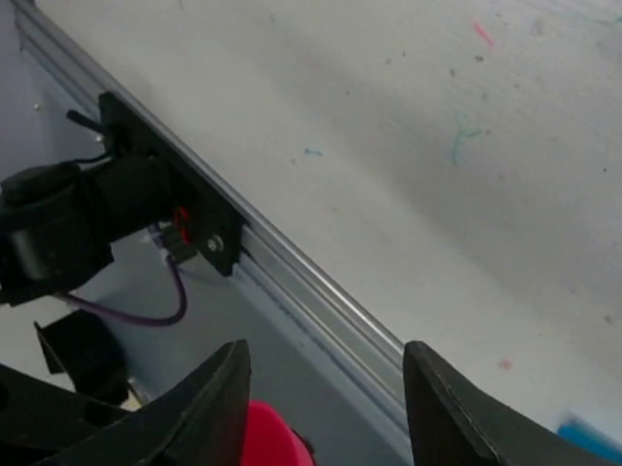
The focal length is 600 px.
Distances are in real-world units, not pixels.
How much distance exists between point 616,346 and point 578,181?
7.5cm

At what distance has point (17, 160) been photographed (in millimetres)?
751

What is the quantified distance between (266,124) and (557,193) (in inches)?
7.68

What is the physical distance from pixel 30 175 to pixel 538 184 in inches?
13.25

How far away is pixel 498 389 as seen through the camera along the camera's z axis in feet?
1.041

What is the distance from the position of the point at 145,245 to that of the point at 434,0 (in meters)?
0.451

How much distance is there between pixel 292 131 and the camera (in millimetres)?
359

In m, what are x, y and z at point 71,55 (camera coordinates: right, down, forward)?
(-0.225, -0.168, 0.559)

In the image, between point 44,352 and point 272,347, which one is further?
point 44,352

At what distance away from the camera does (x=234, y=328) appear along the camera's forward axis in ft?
1.774

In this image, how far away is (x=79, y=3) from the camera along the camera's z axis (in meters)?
0.514

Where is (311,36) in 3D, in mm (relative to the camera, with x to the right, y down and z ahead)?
(1, -104, 311)

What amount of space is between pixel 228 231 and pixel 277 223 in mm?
50

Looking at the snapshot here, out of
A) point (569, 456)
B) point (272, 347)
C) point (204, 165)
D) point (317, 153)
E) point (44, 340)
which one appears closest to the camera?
point (569, 456)

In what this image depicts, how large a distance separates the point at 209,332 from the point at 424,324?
305 mm

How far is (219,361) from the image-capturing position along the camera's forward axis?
0.122m

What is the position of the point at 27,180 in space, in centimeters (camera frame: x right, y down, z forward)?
(-19.4, -3.6, 41.2)

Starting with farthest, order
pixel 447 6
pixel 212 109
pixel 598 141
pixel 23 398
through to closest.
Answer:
1. pixel 212 109
2. pixel 447 6
3. pixel 598 141
4. pixel 23 398

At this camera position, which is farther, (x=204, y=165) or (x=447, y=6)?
(x=204, y=165)

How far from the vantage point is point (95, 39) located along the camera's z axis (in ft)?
1.695

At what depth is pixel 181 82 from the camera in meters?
0.435

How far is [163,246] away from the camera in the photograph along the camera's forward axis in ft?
1.902

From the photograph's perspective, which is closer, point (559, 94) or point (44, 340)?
point (559, 94)
